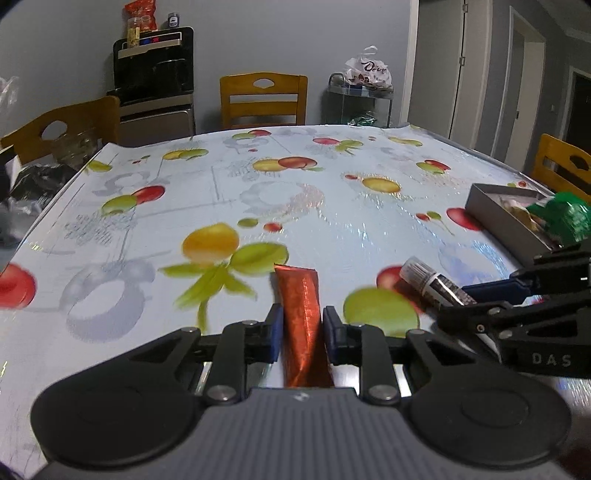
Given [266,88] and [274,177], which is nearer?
[274,177]

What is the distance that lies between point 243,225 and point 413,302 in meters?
0.170

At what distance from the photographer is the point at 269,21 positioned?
41.47 inches

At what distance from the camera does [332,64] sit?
1.290 metres

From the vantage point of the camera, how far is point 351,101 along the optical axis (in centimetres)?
135.9

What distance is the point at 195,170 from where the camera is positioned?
0.388 m

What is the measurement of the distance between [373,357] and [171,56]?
1.395 meters

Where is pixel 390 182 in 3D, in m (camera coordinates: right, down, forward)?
(0.132, -0.092, 0.373)

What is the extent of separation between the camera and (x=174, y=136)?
0.942m

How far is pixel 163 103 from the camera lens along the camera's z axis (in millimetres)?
885

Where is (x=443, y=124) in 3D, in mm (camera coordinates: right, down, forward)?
(1359, -1149, 2149)

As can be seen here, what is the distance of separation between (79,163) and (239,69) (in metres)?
1.112

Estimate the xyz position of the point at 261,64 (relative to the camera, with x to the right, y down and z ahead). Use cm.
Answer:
(-19.6, -94.3, 118.7)

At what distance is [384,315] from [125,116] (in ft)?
3.790

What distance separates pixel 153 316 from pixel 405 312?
0.177 meters

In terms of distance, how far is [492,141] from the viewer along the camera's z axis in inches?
79.15

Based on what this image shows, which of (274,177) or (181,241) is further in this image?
(274,177)

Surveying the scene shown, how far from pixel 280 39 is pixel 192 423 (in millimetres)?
1557

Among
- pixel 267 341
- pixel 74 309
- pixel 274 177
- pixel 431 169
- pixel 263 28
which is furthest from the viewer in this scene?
pixel 263 28

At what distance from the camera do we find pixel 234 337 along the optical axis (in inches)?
3.66

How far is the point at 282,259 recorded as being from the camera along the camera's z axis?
225 mm

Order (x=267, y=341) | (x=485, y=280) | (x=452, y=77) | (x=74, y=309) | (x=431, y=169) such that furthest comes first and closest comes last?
(x=452, y=77), (x=431, y=169), (x=485, y=280), (x=74, y=309), (x=267, y=341)

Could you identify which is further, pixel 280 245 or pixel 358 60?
pixel 358 60
